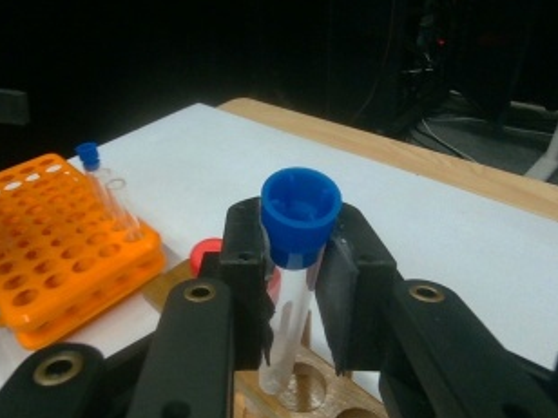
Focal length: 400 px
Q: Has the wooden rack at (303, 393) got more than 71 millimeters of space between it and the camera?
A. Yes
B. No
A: A
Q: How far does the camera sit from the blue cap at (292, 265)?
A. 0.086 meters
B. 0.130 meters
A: A
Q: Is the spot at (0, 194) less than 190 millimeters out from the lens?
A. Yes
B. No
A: B
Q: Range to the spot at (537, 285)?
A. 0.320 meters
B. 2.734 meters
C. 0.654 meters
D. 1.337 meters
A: A
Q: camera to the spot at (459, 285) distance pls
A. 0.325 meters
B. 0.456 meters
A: A
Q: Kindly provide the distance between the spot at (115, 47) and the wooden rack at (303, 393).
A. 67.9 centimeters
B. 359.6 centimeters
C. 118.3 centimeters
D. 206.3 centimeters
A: C
